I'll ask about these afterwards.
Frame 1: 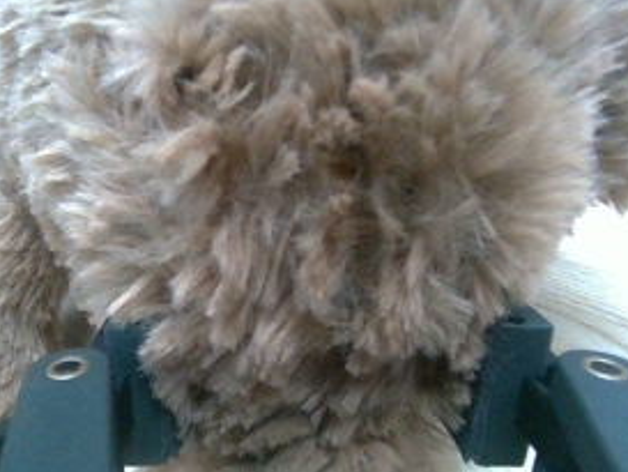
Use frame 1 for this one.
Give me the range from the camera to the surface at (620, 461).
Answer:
about 2.2 inches
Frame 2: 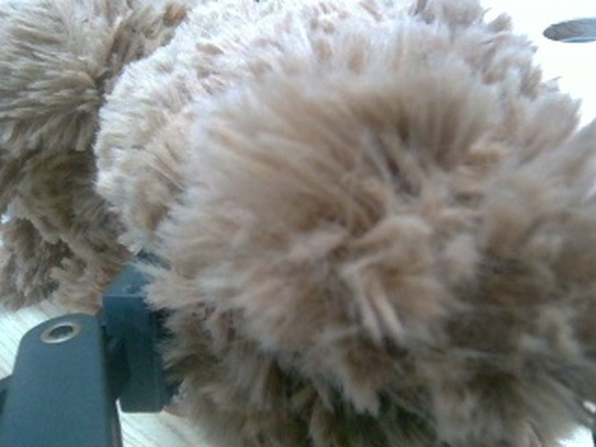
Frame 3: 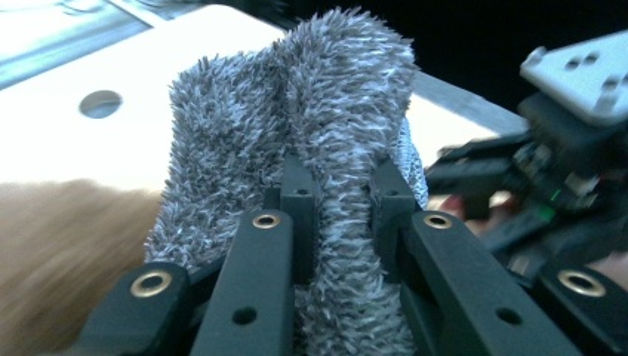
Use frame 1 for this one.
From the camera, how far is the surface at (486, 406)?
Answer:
about 3.1 inches
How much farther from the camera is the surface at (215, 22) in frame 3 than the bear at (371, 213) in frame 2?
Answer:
15.4 inches
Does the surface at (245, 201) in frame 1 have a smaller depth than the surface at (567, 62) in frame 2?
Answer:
yes
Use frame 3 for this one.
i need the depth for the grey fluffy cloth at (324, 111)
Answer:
about 3.8 inches
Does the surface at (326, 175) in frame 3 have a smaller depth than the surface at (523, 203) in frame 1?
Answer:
no
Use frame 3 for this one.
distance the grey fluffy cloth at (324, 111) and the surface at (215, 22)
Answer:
about 17.1 inches
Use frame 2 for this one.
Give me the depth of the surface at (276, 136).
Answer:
about 2.5 inches
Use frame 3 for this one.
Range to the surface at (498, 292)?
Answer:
about 2.1 inches
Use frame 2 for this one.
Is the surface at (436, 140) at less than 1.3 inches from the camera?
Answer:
no
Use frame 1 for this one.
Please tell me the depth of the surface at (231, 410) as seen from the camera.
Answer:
about 2.9 inches
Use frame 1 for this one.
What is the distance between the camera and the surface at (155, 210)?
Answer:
about 2.6 inches
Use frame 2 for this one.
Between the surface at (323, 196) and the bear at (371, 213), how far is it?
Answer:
about 0.3 inches
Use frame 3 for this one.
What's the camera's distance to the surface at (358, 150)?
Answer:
about 3.7 inches
